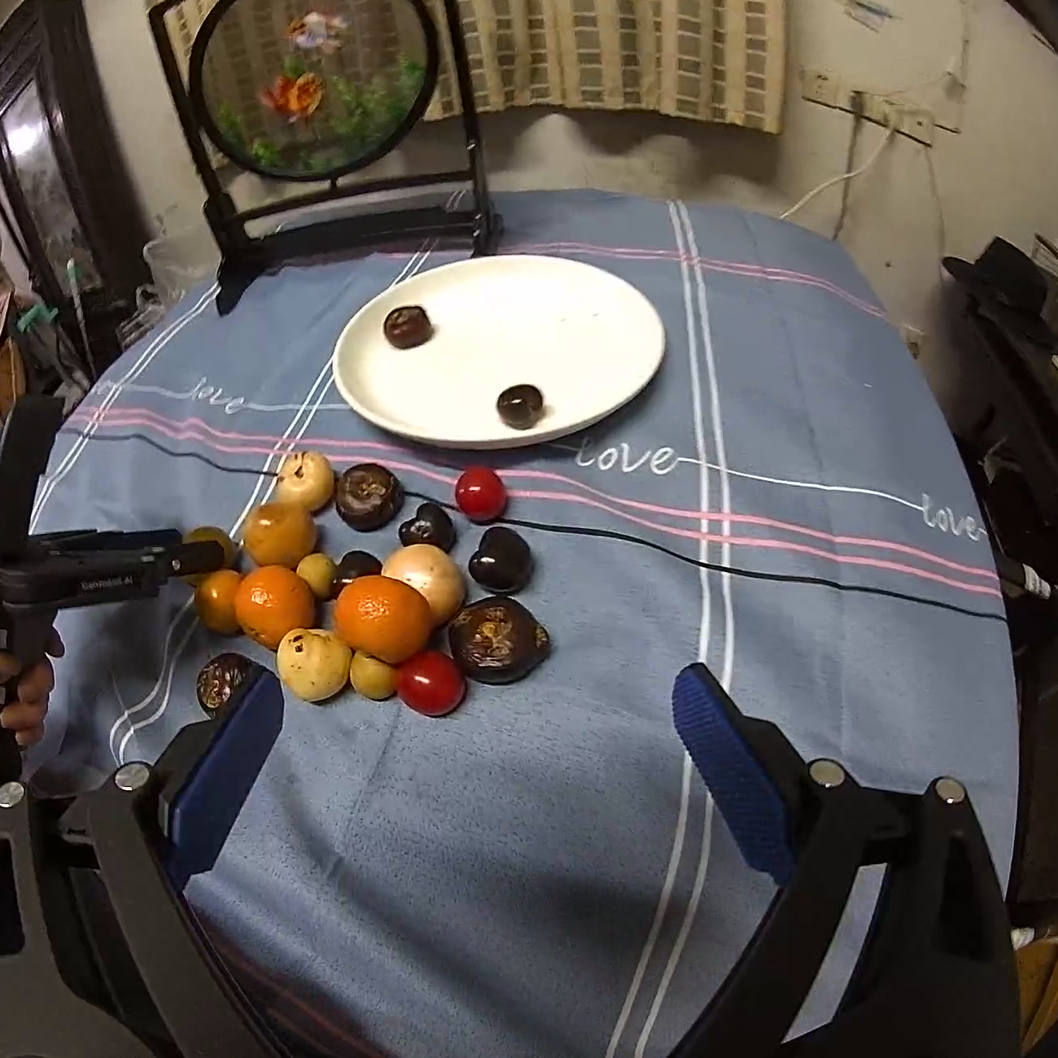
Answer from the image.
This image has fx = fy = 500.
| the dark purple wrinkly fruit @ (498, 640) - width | 0.043 m |
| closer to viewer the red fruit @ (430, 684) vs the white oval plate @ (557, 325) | the red fruit |
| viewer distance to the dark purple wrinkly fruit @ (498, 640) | 0.232 m |
